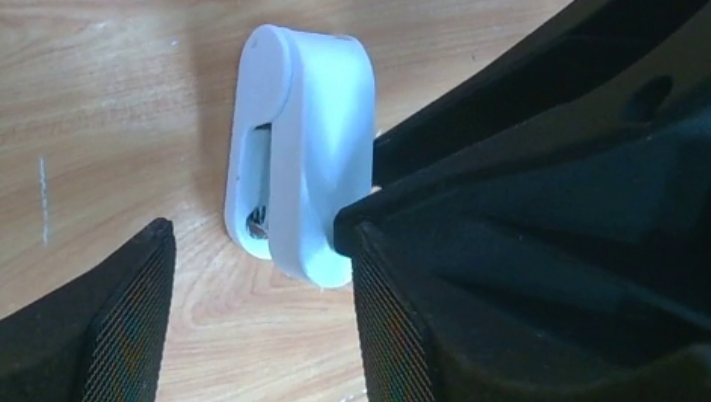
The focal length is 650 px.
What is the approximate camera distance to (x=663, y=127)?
0.344 ft

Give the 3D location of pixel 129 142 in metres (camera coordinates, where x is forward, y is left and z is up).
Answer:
(0.165, 0.060, 0.015)

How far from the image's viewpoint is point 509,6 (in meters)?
0.24

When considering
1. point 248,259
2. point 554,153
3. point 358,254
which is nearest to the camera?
point 554,153

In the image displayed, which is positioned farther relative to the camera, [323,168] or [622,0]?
[323,168]

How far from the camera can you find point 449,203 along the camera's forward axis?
13.9 centimetres

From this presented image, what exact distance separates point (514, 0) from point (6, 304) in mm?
191

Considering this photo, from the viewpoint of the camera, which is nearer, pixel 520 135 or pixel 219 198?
pixel 520 135

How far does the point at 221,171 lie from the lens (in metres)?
0.18

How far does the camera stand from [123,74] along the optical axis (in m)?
0.16

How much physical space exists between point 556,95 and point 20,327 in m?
0.12

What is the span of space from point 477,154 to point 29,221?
10.8cm

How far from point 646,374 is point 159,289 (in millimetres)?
101

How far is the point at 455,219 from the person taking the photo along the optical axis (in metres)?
0.14

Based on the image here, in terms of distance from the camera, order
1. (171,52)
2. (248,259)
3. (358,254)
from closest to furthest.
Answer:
(358,254) < (171,52) < (248,259)

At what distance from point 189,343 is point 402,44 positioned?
0.11m

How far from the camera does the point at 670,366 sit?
0.04 m

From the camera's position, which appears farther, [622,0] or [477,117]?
[477,117]

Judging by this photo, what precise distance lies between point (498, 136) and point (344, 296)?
0.344 feet

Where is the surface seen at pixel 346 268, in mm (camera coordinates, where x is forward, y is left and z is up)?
(166, 3, -17)

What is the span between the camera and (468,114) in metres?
0.16

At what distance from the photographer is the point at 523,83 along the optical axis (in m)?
0.15

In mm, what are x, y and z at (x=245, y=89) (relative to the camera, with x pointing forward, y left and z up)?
(172, 30, 30)
